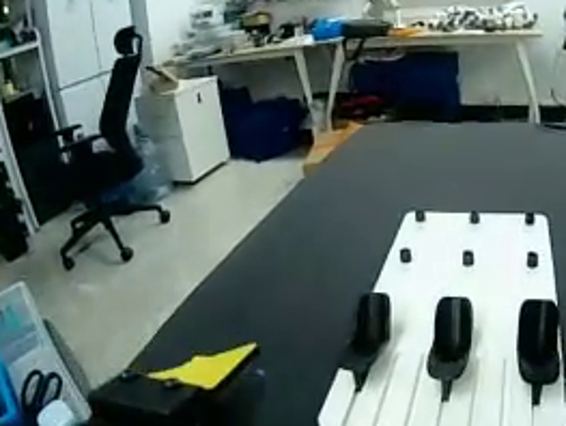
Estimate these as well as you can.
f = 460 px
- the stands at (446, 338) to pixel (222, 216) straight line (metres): 2.2
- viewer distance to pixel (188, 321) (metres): 0.4
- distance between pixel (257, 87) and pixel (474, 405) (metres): 3.5
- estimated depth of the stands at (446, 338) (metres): 0.3
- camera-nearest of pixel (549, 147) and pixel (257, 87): pixel (549, 147)
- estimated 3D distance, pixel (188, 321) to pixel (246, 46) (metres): 3.0
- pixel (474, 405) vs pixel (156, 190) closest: pixel (474, 405)
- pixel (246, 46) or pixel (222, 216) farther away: pixel (246, 46)
